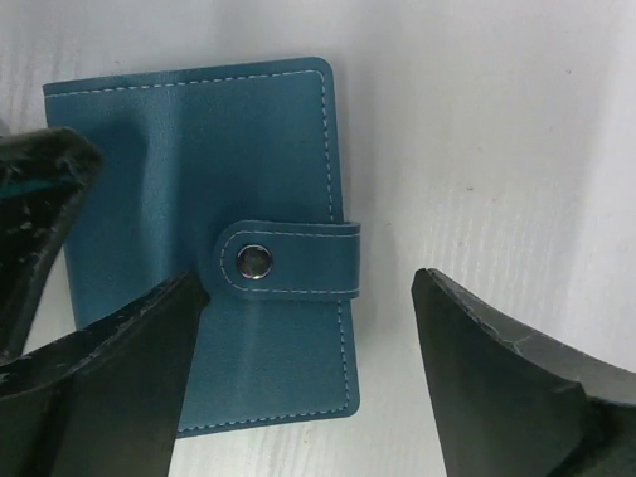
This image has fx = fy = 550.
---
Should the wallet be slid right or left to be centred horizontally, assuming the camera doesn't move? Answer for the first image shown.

right

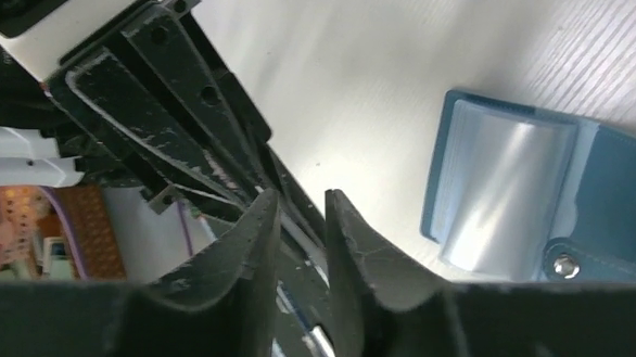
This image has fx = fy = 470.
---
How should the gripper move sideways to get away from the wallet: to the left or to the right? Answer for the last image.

left

